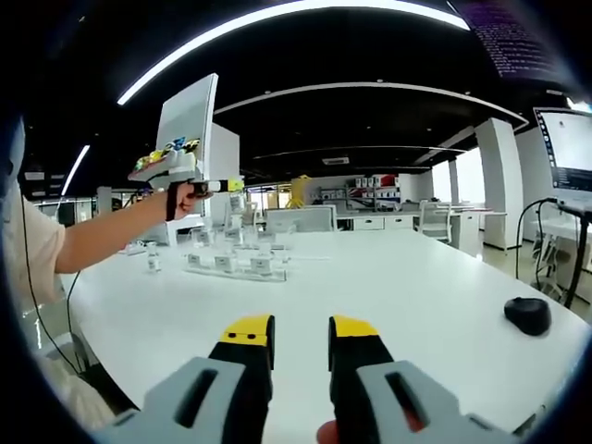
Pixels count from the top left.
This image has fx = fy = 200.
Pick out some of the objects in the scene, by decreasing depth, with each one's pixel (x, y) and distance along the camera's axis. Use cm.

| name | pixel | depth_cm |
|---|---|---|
| white cabinet | [367, 223] | 240.2 |
| white cabinet | [402, 222] | 228.5 |
| white office chair | [435, 216] | 210.7 |
| white cabinet | [465, 227] | 203.1 |
| white office chair | [312, 218] | 133.3 |
| white display board | [189, 114] | 121.8 |
| small clear bottle | [154, 260] | 46.8 |

